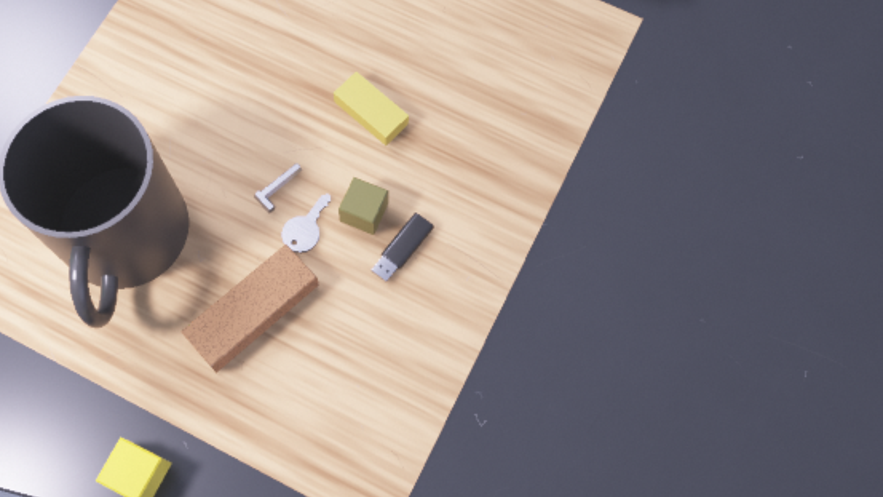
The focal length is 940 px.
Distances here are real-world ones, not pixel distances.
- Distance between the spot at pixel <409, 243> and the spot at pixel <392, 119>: 8.5 cm
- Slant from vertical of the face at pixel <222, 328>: 90°
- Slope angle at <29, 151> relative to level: 90°
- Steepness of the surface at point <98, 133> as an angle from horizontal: 90°
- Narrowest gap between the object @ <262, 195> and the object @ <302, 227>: 1.3 cm
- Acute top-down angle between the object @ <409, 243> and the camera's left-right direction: 53°
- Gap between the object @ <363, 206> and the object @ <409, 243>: 1.2 cm
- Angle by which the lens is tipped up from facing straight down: 19°
